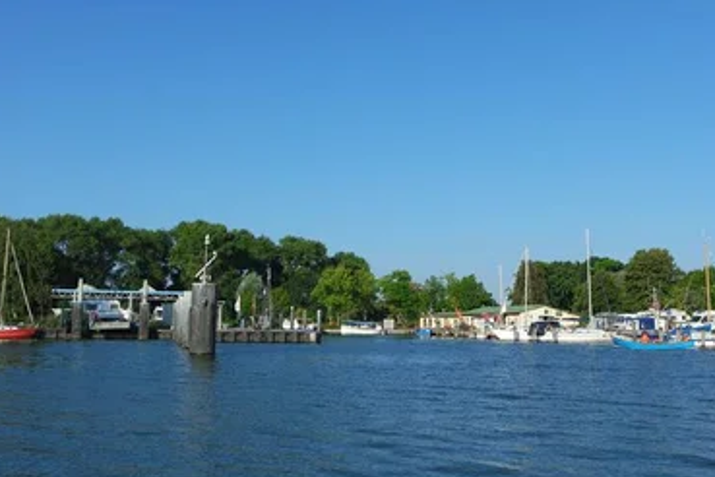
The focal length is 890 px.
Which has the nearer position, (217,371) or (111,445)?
(111,445)

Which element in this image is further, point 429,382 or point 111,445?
point 429,382

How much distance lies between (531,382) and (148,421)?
23.6m

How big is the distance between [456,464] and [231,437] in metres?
6.36

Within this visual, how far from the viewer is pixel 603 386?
1664 inches

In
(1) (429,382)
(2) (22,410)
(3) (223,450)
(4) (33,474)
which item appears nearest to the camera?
(4) (33,474)

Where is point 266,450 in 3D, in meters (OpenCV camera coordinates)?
(-2.10, 4.92, 20.86)

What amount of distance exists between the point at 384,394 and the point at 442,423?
386 inches

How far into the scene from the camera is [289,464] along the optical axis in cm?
1899

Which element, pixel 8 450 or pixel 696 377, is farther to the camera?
pixel 696 377

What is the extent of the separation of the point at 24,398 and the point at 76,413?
518cm

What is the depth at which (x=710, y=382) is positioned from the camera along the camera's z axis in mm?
46354

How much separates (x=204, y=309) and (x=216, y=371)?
8.34 meters

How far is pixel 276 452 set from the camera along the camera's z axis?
67.4ft

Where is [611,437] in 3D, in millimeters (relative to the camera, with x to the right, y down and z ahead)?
(6855, 5362, 23985)

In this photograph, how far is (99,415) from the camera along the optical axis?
26.7 meters

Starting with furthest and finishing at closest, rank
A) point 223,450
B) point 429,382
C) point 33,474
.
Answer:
point 429,382 > point 223,450 > point 33,474

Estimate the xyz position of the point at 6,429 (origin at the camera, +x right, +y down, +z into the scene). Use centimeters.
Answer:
(-900, 490, 2334)

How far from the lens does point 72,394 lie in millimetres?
33115

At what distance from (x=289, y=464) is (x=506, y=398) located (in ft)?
58.8

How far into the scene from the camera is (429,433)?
24327mm

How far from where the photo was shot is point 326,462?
19235 millimetres

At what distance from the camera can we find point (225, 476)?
17.7 metres
